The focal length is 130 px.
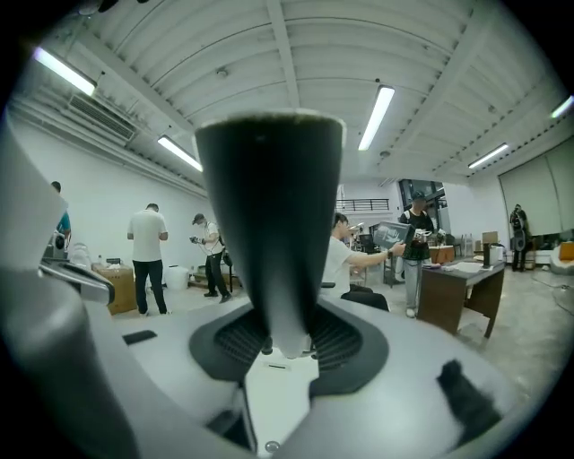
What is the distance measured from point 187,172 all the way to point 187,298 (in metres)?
3.10

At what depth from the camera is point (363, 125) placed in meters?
1.80

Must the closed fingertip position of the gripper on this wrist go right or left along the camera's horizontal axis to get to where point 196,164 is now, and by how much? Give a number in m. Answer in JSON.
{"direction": "left", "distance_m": 1.807}

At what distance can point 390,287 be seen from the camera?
2489 millimetres

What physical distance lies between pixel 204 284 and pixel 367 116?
4832 millimetres

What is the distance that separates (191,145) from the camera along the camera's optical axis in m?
2.06

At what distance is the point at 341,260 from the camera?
1.06 m

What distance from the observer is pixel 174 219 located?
301.3 cm

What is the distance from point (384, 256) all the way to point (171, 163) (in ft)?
13.96

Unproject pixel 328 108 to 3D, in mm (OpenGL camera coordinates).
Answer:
(581, 1788, -1565)

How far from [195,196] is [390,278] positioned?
5.82 metres

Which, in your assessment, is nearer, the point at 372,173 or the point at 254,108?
the point at 254,108

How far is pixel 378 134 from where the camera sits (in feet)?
6.35

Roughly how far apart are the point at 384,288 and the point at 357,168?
3048 mm

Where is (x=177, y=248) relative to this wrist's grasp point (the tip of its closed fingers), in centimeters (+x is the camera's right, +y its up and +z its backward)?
(-303.3, -48.6, -293.5)

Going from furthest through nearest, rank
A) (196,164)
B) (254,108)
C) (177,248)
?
(177,248) > (196,164) > (254,108)

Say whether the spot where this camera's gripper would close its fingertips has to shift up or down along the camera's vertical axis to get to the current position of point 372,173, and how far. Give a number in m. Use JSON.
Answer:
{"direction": "up", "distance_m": 1.569}

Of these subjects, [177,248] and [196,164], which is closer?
[196,164]

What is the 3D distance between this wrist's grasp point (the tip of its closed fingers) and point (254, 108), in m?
2.39

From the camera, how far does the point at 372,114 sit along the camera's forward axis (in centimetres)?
126.4

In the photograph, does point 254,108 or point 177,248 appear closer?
point 254,108

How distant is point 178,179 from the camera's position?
269.8 cm

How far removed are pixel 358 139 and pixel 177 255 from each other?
5069 mm

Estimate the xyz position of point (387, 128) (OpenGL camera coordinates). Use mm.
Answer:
(1751, 1786, -1759)

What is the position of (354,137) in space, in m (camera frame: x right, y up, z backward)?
(1.238, 1.734, -2.139)

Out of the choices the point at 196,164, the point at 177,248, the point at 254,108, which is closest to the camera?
the point at 254,108

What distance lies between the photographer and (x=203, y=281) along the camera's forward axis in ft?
10.20
